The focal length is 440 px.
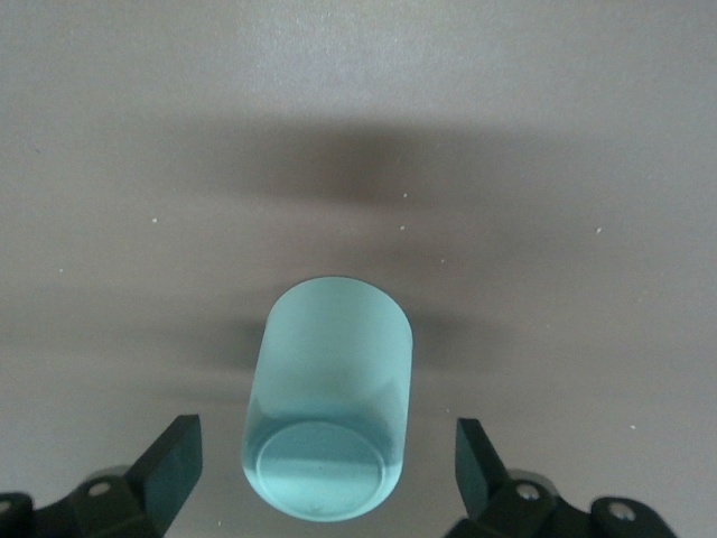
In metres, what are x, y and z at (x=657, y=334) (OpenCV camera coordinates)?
(0.148, 0.032, 0.215)

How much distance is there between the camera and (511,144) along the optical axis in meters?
0.184

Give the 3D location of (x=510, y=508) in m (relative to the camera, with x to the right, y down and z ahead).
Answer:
(0.034, 0.055, 0.099)

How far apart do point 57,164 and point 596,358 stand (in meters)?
0.276

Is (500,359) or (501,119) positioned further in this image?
(500,359)

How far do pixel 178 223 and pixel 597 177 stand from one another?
0.190m

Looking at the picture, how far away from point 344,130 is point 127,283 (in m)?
0.131

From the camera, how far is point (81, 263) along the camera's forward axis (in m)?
0.212

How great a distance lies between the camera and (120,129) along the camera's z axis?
7.38 inches

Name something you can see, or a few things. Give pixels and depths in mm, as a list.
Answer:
- cup [331, 392]: 144 mm

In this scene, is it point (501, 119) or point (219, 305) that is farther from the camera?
point (219, 305)

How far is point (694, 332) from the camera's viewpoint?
214mm

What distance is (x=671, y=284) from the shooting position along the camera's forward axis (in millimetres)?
205

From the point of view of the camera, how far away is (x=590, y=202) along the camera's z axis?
0.192m

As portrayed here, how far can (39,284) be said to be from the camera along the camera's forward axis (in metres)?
0.217

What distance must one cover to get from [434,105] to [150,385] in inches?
8.08

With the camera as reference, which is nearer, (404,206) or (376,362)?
(376,362)

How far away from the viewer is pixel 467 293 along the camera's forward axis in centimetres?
21.1
